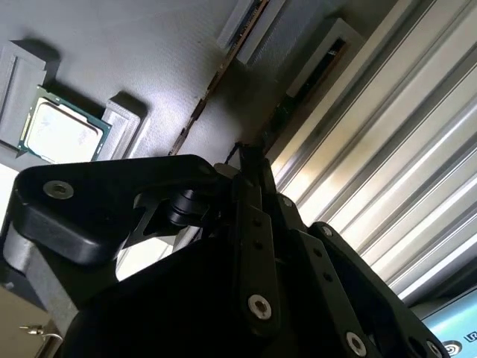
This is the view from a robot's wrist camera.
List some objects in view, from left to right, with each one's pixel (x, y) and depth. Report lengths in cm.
gray plastic holder: [24, 65], 13.4 cm
computer processor chip: [56, 130], 14.6 cm
gray plastic holder: [124, 123], 14.7 cm
gray plastic holder: [240, 55], 14.1 cm

